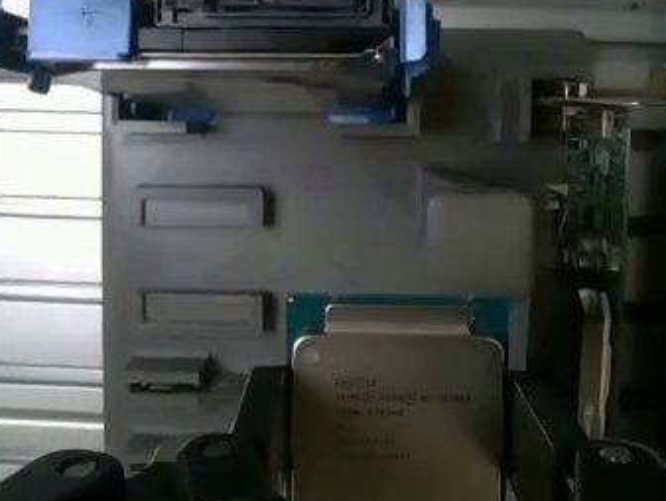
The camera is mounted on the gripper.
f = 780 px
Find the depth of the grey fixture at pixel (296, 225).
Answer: 346 mm.
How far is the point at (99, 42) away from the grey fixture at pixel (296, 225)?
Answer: 169 mm.
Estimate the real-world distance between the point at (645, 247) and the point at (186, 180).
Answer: 208 mm.
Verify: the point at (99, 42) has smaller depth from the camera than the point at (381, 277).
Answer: Yes.
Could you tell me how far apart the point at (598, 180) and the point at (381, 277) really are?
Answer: 107 mm.
